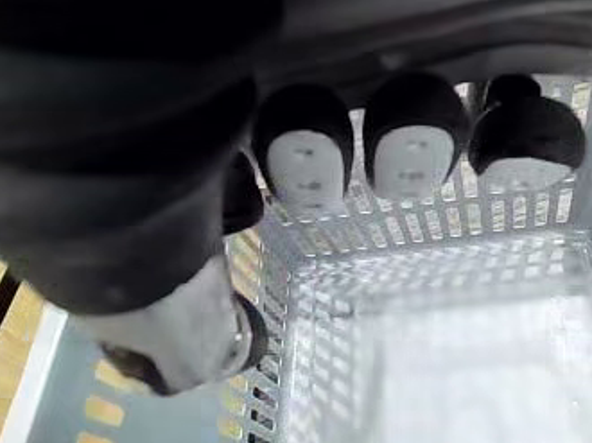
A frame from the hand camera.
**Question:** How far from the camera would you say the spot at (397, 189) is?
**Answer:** ~4.1 in

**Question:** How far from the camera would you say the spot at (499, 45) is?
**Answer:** ~3.2 in

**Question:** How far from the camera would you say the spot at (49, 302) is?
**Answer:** ~3.0 in

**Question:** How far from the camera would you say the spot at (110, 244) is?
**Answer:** ~2.6 in

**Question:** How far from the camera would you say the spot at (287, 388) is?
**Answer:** ~15.0 in

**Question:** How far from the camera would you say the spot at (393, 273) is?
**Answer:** ~15.8 in

